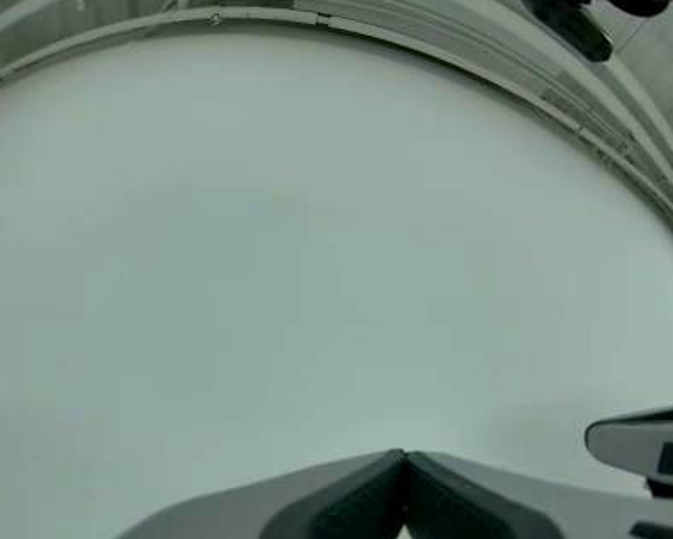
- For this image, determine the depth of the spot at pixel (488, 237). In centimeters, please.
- Roughly 39.8 centimeters from the viewpoint.
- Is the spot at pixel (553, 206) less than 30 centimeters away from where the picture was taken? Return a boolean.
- false
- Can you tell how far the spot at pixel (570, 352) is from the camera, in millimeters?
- 287 millimeters, roughly.
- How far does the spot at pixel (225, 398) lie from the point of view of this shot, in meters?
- Somewhere near 0.217 meters.
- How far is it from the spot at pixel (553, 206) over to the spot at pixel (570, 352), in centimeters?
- That's roughly 44.5 centimeters.
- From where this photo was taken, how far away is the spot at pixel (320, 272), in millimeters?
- About 305 millimeters from the camera.
